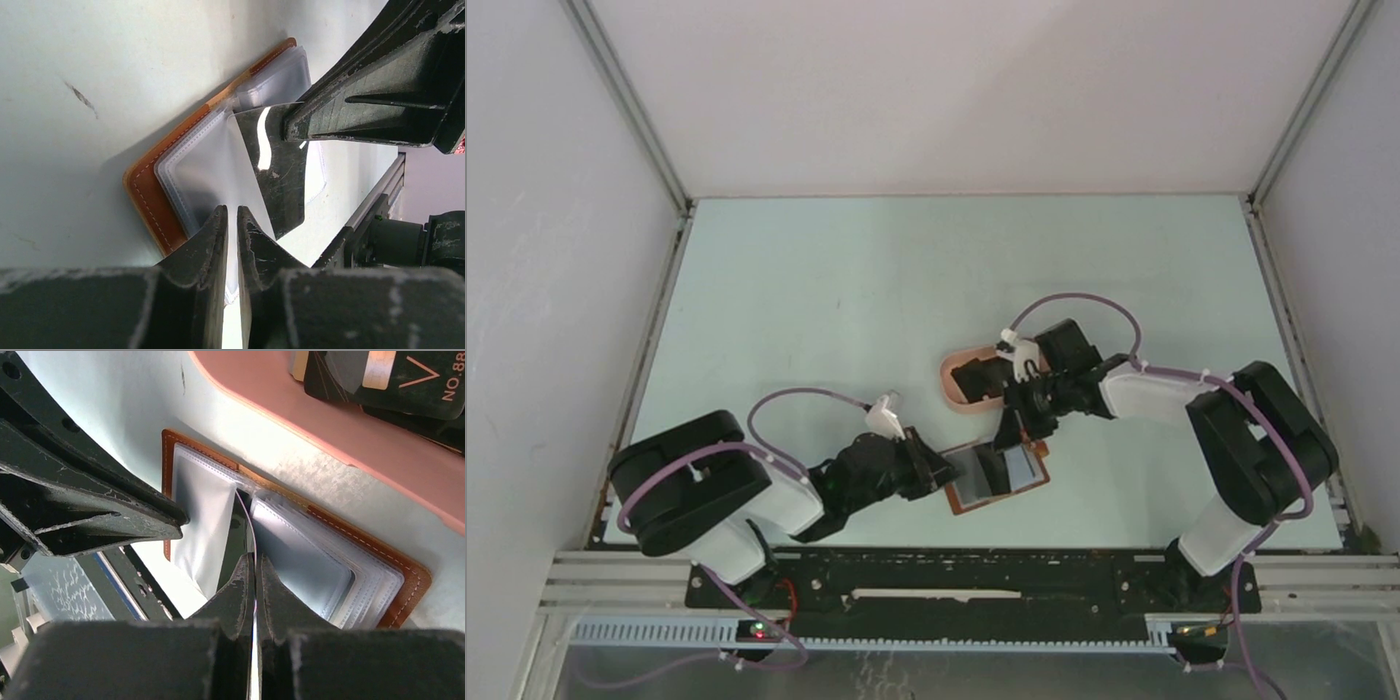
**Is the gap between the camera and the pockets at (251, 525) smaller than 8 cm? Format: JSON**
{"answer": false}

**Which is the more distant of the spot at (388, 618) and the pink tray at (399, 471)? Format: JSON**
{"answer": "spot at (388, 618)"}

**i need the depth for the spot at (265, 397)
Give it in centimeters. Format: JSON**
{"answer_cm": 9.7}

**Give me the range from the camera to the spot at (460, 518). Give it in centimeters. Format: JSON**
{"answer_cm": 6.4}

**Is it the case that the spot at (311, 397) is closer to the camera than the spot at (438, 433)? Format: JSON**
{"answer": false}

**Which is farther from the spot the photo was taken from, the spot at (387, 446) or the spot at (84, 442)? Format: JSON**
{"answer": "spot at (84, 442)"}

